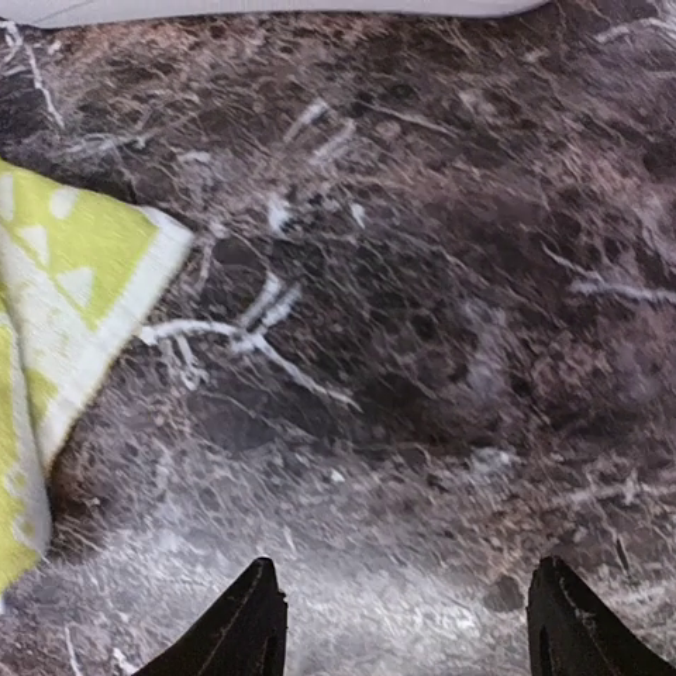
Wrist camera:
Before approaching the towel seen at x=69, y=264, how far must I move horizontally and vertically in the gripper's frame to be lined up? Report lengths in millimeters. The gripper should go 145 mm left and 42 mm up.
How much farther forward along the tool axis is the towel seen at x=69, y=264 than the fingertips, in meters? It's 0.106 m.
